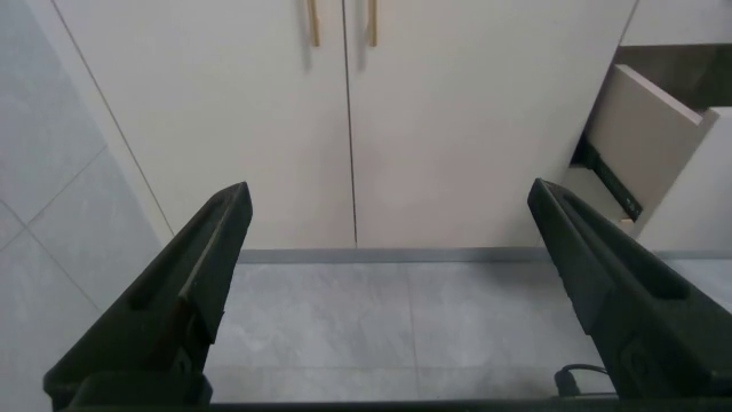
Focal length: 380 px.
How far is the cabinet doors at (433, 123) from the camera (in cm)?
67.2
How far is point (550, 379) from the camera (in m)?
0.772
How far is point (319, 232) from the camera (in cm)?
84.9
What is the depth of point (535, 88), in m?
0.616
